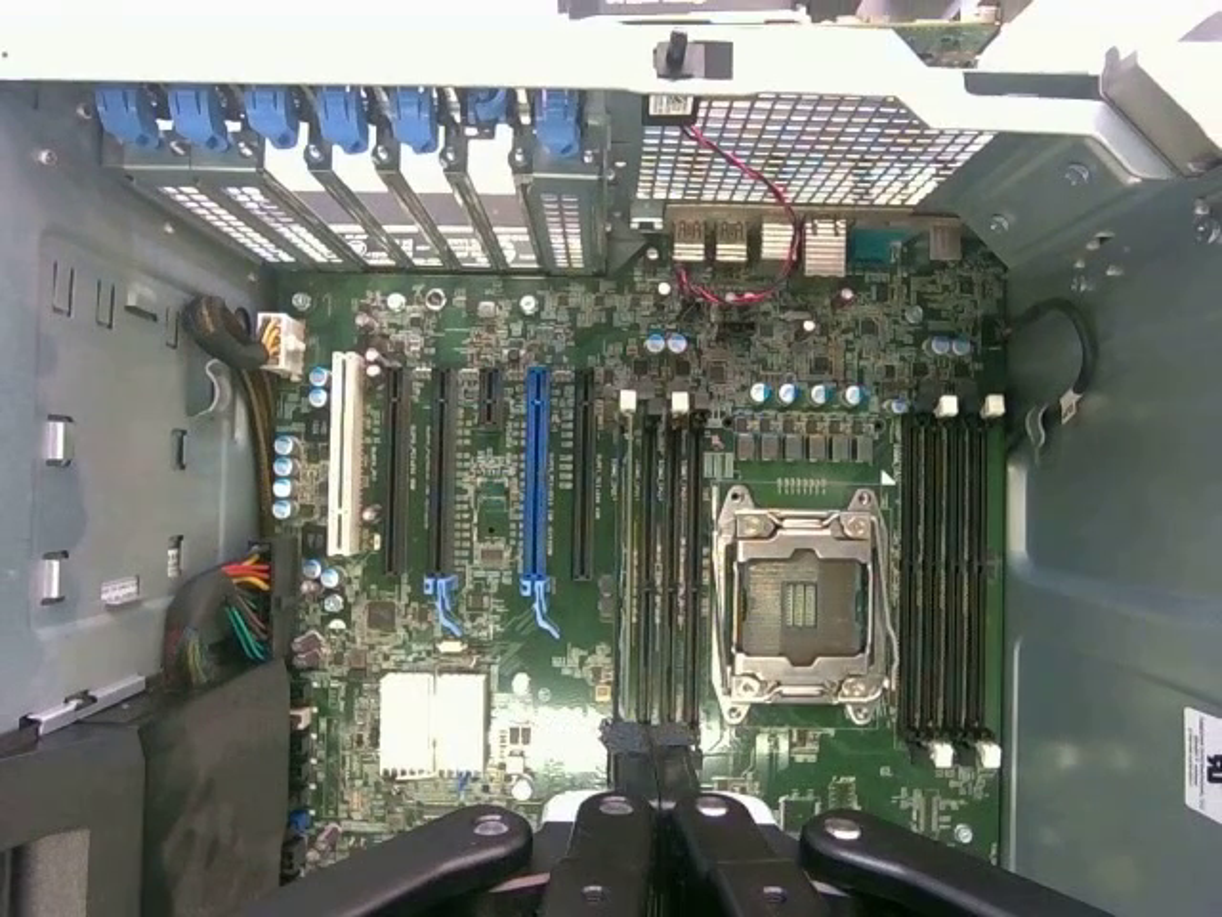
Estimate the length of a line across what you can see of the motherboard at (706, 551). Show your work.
Actual size ≈ 30.9 cm
Endpoints: (302, 555), (1001, 549)
Apparent size = √((1001 − 302)² + (555 − 549)²) = 699 px
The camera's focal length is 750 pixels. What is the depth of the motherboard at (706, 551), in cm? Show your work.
Distance from the camera = focal length × actual size / apparent size = 750 × 30.9 / 699 = 33.2 cm
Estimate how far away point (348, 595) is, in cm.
33.1
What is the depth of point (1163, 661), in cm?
24.2
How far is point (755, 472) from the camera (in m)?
0.334
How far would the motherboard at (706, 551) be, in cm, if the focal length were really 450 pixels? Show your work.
Distance from the camera = focal length × actual size / apparent size = 450 × 30.9 / 699 = 19.9 cm
